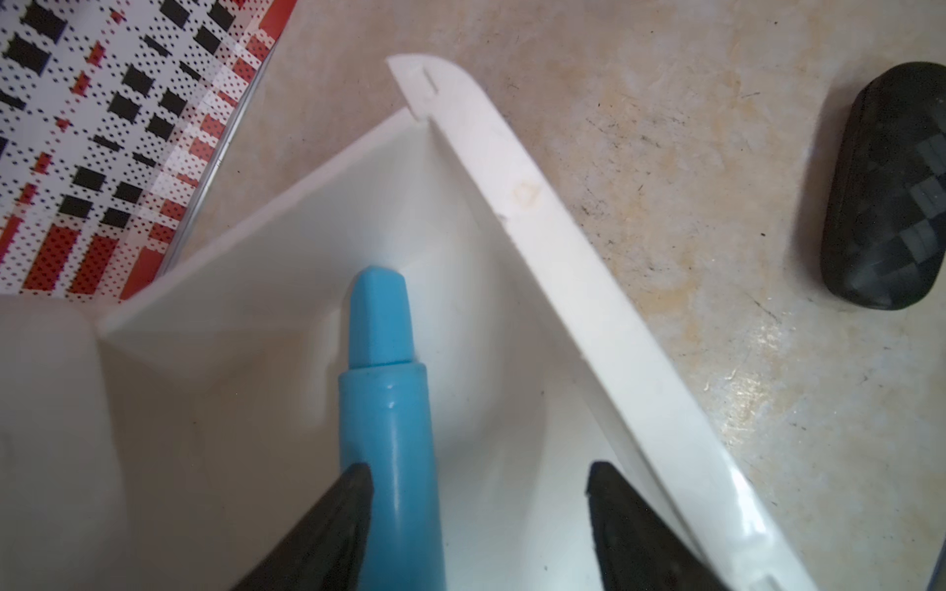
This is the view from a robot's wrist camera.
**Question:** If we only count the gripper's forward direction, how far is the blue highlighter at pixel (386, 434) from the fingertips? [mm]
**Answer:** 14 mm

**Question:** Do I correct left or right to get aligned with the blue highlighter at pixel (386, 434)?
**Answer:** left

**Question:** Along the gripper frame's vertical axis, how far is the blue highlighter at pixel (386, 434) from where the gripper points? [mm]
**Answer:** up 1 mm

